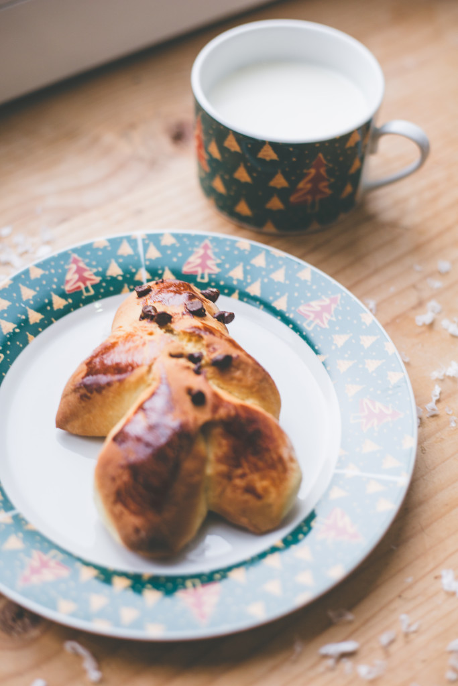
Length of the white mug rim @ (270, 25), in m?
It's about 0.09 m long.

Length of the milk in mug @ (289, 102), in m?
It's about 0.07 m long.

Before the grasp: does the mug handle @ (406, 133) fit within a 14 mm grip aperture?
No.

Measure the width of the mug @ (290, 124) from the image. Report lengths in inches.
Approximately 3 in.

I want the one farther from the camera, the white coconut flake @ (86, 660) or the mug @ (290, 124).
The mug is deeper.

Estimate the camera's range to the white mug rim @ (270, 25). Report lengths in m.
About 0.44 m.

